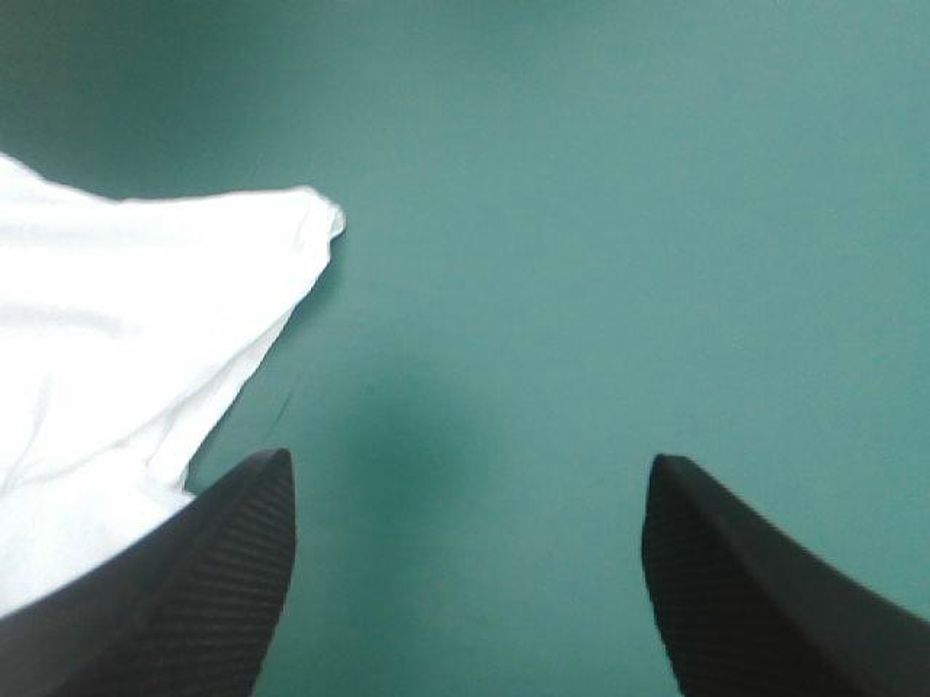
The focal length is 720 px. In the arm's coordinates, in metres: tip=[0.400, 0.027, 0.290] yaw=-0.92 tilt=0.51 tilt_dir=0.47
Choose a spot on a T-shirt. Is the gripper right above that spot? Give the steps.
T-shirt: at (147, 321)
Where the gripper would land: (415, 449)
Offset right in the picture ≈ -0.120 m
Offset up in the picture ≈ 0.054 m
Picture right, in the arm's axes = (cos(yaw), sin(yaw)) = (cos(-0.92), sin(-0.92)) = (0.606, -0.796)
Picture up, in the arm's axes = (-sin(yaw), cos(yaw)) = (0.796, 0.606)
Move = offset right × picture right + offset up × picture up = -0.120 × (0.606, -0.796) + 0.054 × (0.796, 0.606) = (-0.030, 0.128) m
Goal = tip + move = (0.400, 0.027) + (-0.030, 0.128) = (0.370, 0.155) m
Length of the move = √((-0.030)² + 0.128²) = 0.131 m
Lined up (within 0.02 m)? 0.131 ≥ 0.02, so no
